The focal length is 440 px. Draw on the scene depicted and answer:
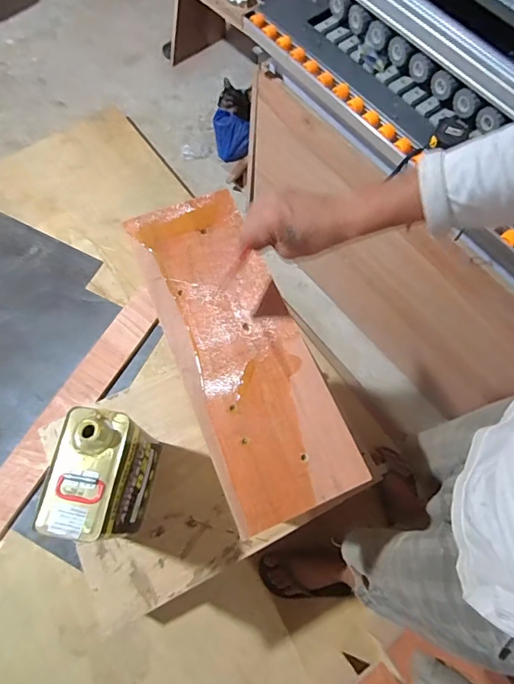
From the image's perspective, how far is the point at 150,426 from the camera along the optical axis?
2.828 ft

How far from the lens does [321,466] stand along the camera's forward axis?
1.750 feet

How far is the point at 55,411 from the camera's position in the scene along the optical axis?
131.0cm

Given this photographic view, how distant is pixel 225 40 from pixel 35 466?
1.915 m

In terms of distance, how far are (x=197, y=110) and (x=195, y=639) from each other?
6.201 ft

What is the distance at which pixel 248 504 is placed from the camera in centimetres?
51.6

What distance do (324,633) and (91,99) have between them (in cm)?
209.1

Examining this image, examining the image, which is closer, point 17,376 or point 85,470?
point 85,470

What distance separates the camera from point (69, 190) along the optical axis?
5.346ft

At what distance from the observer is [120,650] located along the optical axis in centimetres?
110.3

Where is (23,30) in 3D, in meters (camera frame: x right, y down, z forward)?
(-1.108, -1.479, 2.118)

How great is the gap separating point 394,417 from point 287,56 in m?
1.021

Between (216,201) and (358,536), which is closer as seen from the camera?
(216,201)

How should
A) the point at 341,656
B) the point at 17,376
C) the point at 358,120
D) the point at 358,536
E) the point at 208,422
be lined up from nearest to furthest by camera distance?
the point at 208,422, the point at 358,536, the point at 358,120, the point at 341,656, the point at 17,376

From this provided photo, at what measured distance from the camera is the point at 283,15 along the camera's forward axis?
981mm

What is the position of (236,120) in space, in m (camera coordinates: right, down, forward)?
(-0.077, -0.837, 1.667)

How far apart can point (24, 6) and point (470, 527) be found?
2787mm

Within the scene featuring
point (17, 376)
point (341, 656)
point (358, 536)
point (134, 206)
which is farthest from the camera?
point (134, 206)

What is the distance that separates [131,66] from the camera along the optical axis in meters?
1.956

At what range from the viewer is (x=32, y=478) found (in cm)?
126.7

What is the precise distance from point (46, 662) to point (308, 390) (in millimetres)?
1043

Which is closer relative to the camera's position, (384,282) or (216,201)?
(216,201)

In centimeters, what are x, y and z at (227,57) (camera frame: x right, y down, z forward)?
(-12.8, -126.7, 195.8)
